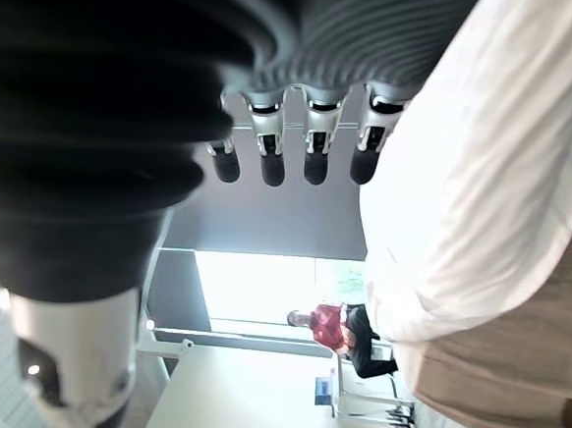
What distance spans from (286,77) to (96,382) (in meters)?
0.106

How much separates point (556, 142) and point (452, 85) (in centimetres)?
18.0

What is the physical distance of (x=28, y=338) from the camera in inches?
2.83

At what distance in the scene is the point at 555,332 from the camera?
0.601 meters

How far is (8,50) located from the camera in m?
0.050

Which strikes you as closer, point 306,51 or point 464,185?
point 306,51

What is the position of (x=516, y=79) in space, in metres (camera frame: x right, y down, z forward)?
(0.250, -0.147, 0.362)

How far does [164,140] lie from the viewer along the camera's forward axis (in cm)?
6.6

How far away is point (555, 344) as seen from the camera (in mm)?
608

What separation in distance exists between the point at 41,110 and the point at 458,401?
0.920 metres

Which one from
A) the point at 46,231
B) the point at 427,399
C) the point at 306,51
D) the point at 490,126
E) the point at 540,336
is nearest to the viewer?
the point at 46,231

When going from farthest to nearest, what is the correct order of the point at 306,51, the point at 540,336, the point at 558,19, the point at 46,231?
the point at 540,336
the point at 558,19
the point at 306,51
the point at 46,231

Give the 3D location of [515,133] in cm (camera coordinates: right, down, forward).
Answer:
(25.9, -9.0, 37.4)

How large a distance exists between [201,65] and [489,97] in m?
0.434

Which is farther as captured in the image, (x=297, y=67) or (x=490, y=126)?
(x=490, y=126)

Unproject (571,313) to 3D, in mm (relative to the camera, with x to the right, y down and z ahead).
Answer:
(522, 184, 588)

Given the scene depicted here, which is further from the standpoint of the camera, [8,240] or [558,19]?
[558,19]

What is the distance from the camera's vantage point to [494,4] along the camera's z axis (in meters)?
0.381

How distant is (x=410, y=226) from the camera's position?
67.3 centimetres

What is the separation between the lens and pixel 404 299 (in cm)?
65.2

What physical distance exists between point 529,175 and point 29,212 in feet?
1.519

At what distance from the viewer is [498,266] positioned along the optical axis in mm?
437

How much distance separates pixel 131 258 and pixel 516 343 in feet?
2.521
